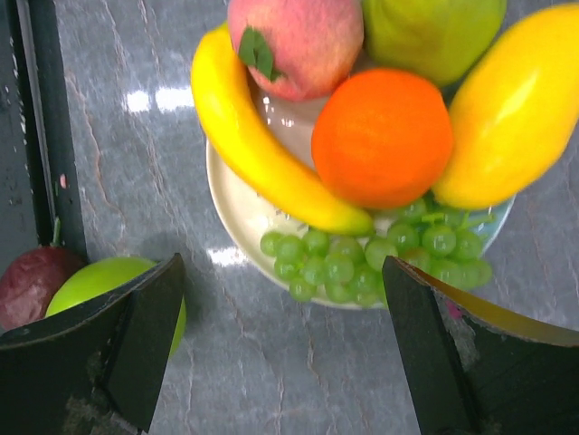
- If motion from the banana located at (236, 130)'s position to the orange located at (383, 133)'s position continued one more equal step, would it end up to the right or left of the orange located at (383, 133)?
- Right.
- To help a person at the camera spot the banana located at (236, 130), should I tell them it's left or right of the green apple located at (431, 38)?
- Left.
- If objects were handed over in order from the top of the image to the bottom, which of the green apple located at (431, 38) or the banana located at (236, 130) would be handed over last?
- The banana.
